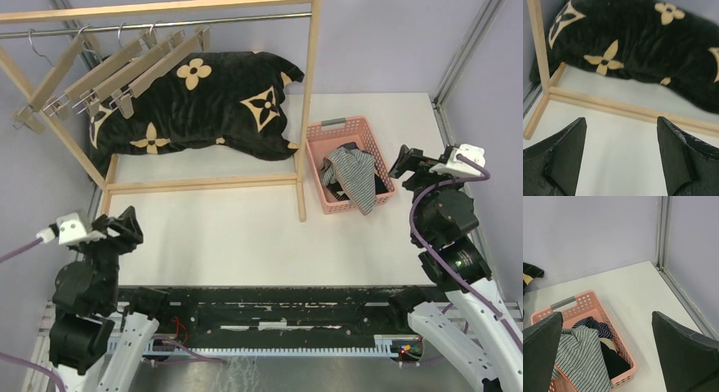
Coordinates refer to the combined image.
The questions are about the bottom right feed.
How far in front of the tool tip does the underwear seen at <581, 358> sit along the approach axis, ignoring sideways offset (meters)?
0.050
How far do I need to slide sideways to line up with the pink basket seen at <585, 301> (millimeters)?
left: 74
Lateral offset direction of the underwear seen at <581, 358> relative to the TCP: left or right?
left
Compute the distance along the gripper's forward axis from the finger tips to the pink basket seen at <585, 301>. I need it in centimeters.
26.8
